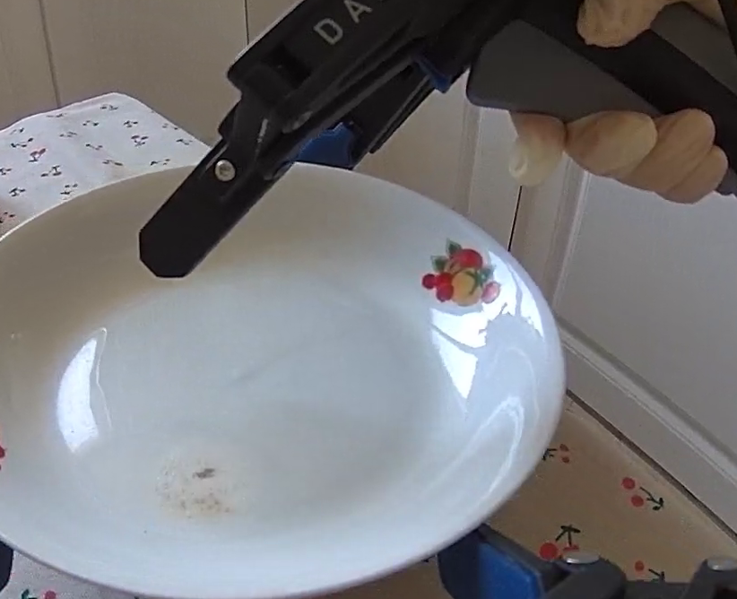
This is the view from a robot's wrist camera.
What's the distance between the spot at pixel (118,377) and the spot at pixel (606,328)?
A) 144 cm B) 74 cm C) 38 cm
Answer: B)
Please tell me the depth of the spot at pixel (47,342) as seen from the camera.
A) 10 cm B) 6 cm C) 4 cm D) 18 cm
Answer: D)
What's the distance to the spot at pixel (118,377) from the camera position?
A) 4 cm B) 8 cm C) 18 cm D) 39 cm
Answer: C)
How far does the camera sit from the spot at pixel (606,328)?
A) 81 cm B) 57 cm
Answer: A)
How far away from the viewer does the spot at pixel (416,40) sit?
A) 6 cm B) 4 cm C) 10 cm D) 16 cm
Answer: D)
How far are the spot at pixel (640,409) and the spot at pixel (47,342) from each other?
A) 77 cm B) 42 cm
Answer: A)
